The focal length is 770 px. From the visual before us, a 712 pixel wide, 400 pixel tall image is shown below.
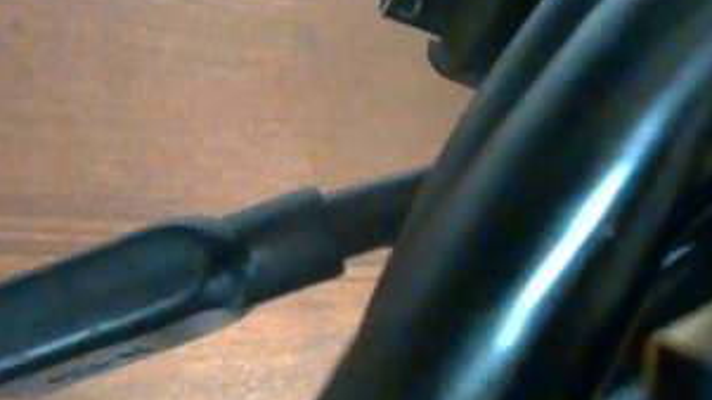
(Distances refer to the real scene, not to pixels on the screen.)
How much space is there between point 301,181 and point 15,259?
0.540 ft

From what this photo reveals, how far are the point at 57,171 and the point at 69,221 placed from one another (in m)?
0.026

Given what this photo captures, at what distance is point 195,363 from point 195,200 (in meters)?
0.085

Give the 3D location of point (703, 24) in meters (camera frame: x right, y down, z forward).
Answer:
(0.027, -0.014, 0.063)

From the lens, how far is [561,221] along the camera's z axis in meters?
0.059

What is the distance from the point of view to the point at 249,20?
1.516 ft

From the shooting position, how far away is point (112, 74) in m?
0.396

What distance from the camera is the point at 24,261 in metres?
0.337

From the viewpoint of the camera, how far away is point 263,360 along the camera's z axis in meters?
0.386

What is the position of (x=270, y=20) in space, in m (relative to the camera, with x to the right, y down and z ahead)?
(-0.053, -0.111, 0.472)

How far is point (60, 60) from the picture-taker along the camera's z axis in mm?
383

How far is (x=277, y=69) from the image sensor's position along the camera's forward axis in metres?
0.461

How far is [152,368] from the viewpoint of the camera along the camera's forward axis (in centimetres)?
35.2

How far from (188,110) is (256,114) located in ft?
0.139

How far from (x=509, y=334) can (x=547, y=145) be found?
0.048ft

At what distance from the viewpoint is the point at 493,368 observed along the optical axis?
2.22 inches

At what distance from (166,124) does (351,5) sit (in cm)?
17.3

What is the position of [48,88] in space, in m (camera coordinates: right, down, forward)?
(-0.154, -0.056, 0.374)
